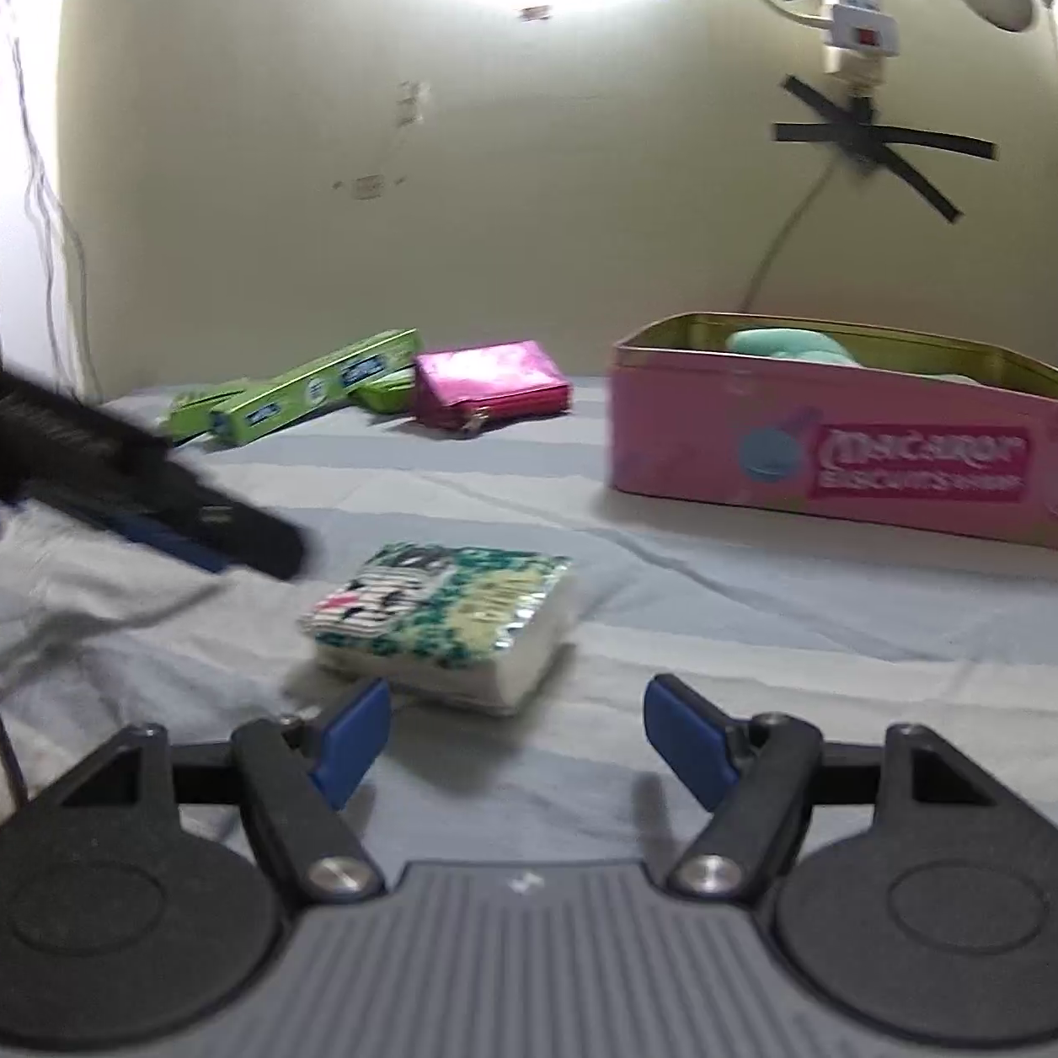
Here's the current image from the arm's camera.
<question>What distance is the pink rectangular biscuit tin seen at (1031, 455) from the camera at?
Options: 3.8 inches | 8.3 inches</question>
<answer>8.3 inches</answer>
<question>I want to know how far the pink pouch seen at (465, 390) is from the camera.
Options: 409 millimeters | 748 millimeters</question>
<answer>409 millimeters</answer>
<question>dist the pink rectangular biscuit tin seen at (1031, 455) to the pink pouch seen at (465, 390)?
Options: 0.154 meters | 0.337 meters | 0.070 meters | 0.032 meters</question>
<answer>0.337 meters</answer>
